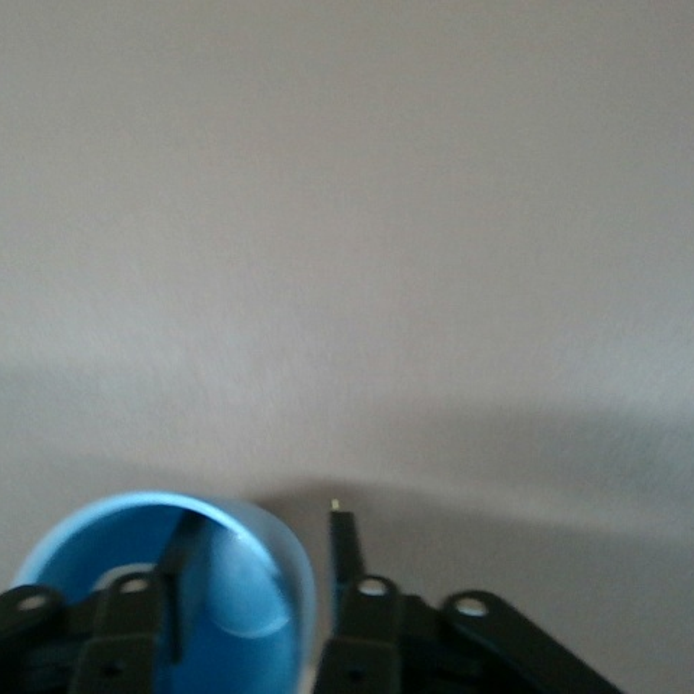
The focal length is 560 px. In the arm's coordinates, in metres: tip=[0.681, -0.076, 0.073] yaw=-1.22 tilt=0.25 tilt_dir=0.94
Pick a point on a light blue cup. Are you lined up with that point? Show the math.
Light blue cup: pixel (81, 558)
Spot straight below the gripper: (267, 565)
Offset right in the picture ≈ -0.063 m
Offset up in the picture ≈ -0.001 m
Picture right, in the arm's axes = (cos(yaw), sin(yaw)) = (cos(-1.22), sin(-1.22)) = (0.344, -0.939)
Picture up, in the arm's axes = (-sin(yaw), cos(yaw)) = (0.939, 0.344)
Move = offset right × picture right + offset up × picture up = -0.063 × (0.344, -0.939) + (-0.001) × (0.939, 0.344) = (-0.023, 0.059) m
Goal = tip + move = (0.681, -0.076) + (-0.023, 0.059) = (0.658, -0.017) m
Distance to move = √((-0.023)² + 0.059²) = 0.063 m
Lined up (within 0.02 m)? 0.063 ≥ 0.02, so no
